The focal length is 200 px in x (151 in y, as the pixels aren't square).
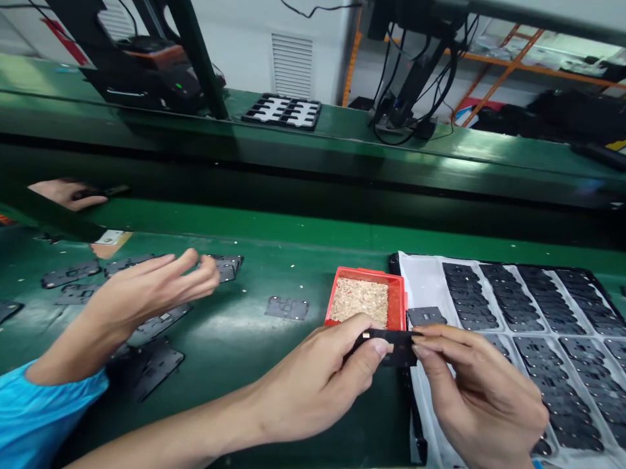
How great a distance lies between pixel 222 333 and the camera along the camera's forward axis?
0.335 meters

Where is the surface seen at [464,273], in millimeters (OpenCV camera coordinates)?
(332, 113, 407)

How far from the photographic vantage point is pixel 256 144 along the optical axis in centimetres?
110.0

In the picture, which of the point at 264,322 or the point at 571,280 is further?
the point at 571,280

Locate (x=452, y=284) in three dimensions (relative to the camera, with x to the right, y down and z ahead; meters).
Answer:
(0.292, 0.136, 0.388)

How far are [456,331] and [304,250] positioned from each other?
0.318 metres

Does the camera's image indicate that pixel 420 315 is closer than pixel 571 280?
Yes

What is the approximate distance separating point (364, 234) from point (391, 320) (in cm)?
25.1

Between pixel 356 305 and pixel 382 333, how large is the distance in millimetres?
190

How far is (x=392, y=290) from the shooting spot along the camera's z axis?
373 mm

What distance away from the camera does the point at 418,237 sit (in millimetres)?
502

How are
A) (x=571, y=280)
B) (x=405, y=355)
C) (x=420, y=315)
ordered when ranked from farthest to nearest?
(x=571, y=280) → (x=420, y=315) → (x=405, y=355)

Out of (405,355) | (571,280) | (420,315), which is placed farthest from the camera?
(571,280)

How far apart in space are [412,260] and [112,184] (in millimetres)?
757

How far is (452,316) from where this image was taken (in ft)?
1.132

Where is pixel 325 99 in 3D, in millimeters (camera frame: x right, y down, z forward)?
(137, -1805, 2080)

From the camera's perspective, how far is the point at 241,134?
34.33 inches

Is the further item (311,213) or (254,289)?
(311,213)

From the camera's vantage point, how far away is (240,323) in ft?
1.134

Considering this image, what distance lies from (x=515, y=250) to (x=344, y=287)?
0.500 meters

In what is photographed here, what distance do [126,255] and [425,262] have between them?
0.596m

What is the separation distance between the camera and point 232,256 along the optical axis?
0.427 m

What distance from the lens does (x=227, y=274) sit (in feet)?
1.307
